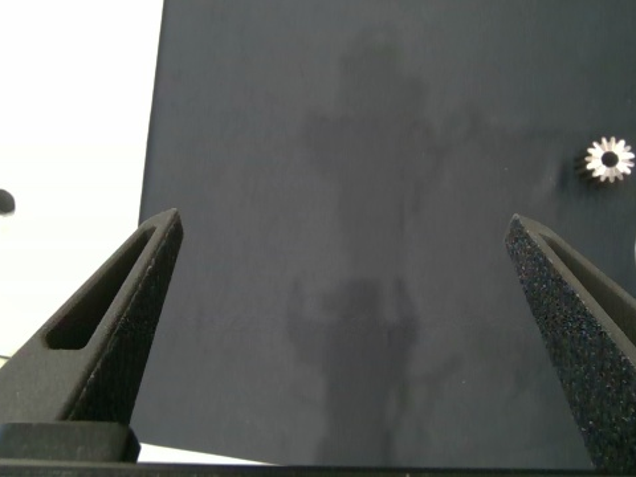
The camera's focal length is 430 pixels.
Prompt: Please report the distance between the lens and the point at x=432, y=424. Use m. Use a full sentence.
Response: The depth of the point at x=432, y=424 is 0.427 metres.

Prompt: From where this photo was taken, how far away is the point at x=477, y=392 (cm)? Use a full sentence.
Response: The range from the camera to the point at x=477, y=392 is 42.5 centimetres.

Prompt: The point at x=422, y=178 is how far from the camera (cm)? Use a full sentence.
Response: In camera coordinates, the point at x=422, y=178 has a depth of 44.3 centimetres.

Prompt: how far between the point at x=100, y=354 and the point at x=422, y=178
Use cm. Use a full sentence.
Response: Measured point to point, the point at x=100, y=354 and the point at x=422, y=178 are 40.4 centimetres apart.

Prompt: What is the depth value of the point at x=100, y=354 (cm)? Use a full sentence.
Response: From where the picture was taken, the point at x=100, y=354 is about 7.4 centimetres away.

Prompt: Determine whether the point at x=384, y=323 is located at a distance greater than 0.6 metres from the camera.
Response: no

